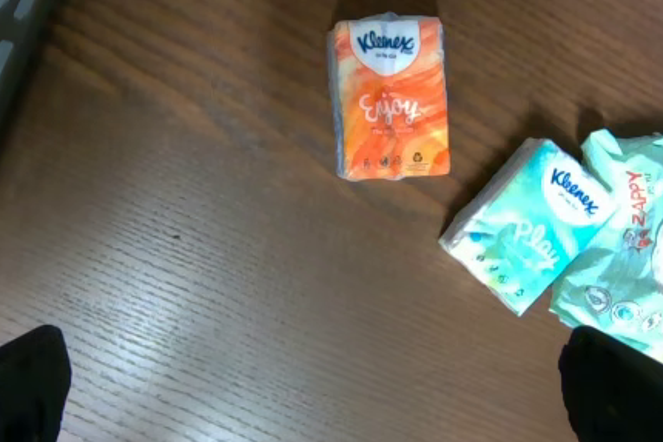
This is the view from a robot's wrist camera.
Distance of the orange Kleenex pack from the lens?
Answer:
23.2 cm
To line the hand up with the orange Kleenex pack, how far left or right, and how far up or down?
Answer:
3.7 cm right, 0.4 cm up
